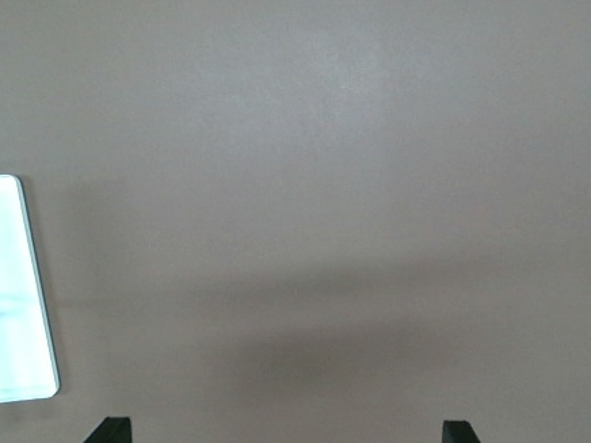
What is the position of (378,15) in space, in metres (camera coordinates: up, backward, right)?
(0.199, -0.508, 0.081)

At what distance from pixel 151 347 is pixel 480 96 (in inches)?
16.90

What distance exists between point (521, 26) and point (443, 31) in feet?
0.248

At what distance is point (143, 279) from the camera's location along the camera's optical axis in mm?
558

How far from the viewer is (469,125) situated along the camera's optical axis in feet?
1.699

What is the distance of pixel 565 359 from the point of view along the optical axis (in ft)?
1.794

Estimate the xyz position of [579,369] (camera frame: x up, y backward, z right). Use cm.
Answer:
(-16.0, -54.7, 30.8)

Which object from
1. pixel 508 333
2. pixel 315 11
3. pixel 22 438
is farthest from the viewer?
pixel 22 438

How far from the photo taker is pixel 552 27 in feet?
1.643

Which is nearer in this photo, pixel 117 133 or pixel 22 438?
pixel 117 133

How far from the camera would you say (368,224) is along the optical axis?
1.763 feet

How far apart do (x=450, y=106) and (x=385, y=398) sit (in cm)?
31.7

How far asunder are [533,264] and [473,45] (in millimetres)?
231

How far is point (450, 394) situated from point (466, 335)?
70 millimetres

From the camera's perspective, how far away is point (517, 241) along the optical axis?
53.2 centimetres

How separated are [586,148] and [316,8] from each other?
0.303 meters

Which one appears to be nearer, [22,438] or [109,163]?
[109,163]

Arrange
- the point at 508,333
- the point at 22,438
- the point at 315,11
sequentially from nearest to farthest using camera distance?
the point at 315,11 < the point at 508,333 < the point at 22,438

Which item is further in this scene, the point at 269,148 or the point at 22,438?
the point at 22,438

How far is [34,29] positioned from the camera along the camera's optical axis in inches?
20.77

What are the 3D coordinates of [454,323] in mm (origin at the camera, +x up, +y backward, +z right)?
(-108, -547, 169)

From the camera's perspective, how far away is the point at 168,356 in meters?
0.569

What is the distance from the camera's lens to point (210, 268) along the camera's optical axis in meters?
0.553
